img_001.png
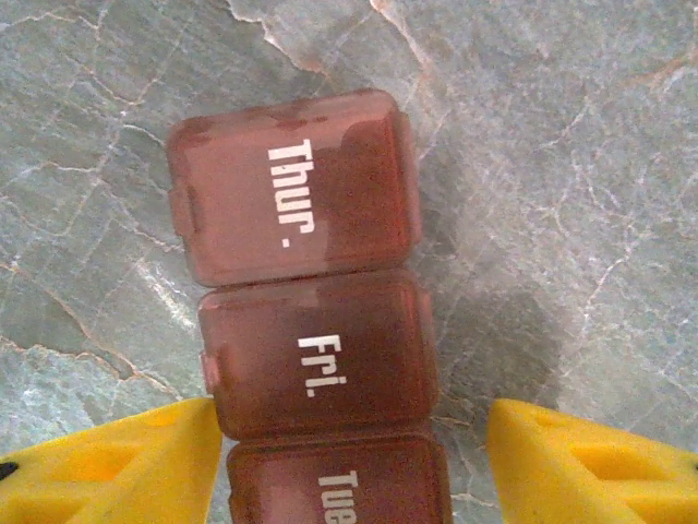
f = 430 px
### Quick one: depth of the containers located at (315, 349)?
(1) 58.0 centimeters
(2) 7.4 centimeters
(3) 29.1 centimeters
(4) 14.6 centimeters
2

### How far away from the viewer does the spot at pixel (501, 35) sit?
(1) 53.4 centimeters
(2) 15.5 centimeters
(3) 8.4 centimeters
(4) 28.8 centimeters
3

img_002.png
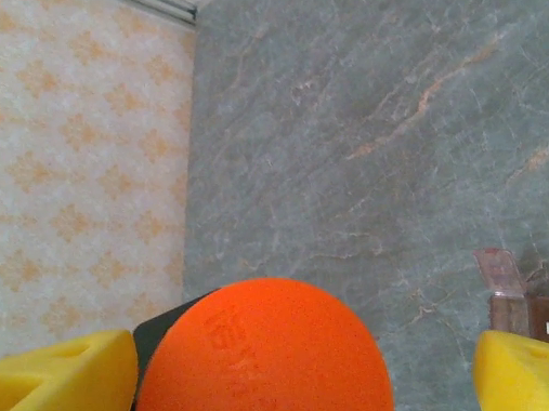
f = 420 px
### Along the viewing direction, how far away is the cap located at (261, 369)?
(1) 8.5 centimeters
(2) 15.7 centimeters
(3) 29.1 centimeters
1

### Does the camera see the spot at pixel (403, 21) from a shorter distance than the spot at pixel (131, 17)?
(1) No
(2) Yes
2

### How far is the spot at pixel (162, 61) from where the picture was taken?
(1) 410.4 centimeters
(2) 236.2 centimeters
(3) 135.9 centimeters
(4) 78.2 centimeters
4

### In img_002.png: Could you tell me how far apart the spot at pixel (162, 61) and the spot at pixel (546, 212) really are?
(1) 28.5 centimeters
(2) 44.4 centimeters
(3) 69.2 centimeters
3

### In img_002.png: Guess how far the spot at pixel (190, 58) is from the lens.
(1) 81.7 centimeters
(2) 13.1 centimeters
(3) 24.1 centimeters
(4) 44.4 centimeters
1

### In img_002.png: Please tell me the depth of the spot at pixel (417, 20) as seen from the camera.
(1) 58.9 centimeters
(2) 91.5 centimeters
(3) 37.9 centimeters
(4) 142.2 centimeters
3

